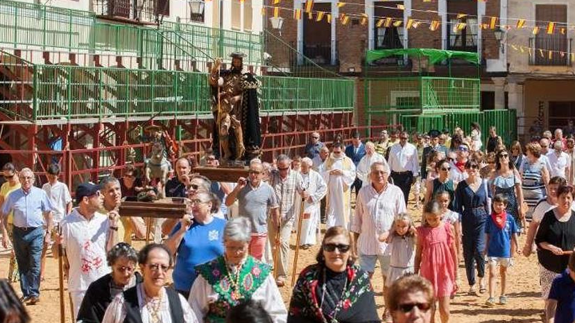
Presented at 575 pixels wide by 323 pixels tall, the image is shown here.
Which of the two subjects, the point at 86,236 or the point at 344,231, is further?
the point at 86,236

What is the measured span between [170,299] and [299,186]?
8837 mm

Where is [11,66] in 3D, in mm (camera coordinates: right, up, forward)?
(-4980, 1708, 21607)

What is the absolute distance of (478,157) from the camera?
59.4ft

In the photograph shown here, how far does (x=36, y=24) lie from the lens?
77.4 ft

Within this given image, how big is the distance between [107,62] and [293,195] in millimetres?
12639

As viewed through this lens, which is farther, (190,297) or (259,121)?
(259,121)

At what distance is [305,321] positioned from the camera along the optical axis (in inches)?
278

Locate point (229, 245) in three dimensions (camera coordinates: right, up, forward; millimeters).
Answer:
(-360, -526, 7489)

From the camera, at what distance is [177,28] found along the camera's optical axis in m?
31.3

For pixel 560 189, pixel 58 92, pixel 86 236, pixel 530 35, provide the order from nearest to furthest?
pixel 86 236
pixel 560 189
pixel 58 92
pixel 530 35

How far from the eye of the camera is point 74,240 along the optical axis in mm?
9396

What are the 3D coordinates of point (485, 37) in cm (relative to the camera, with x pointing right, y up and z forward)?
(689, 432, 4182)

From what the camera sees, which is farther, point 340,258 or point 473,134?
point 473,134

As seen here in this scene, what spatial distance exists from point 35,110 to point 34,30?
434 centimetres

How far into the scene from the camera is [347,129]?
118 feet

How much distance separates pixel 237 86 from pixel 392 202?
11.6ft

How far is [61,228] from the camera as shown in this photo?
958cm

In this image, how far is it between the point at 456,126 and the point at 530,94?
307 inches

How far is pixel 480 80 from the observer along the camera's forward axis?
41.6 meters

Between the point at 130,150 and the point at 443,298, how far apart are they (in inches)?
485

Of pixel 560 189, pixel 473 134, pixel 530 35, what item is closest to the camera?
pixel 560 189

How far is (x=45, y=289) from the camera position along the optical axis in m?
14.5
